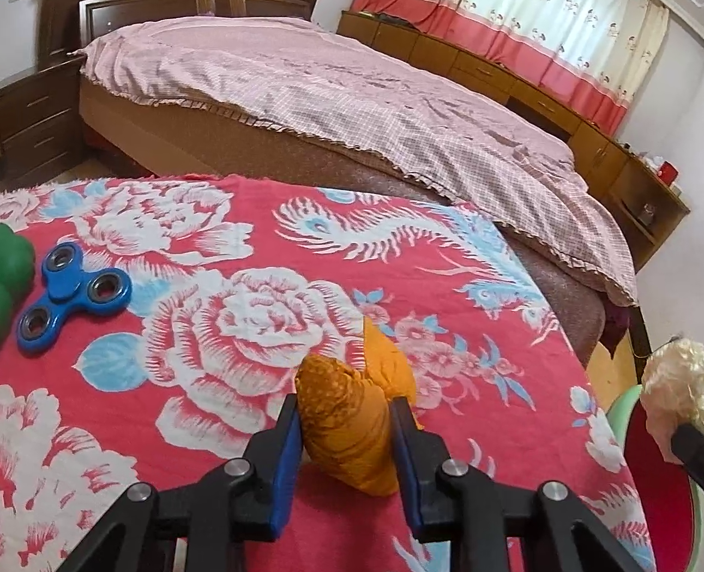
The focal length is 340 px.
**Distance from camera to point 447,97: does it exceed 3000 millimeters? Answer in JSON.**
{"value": false}

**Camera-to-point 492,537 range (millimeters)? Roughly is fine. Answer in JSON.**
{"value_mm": 49}

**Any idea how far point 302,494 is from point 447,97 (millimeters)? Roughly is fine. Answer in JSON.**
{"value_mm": 1408}

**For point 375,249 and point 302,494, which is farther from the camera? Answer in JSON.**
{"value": "point 375,249"}

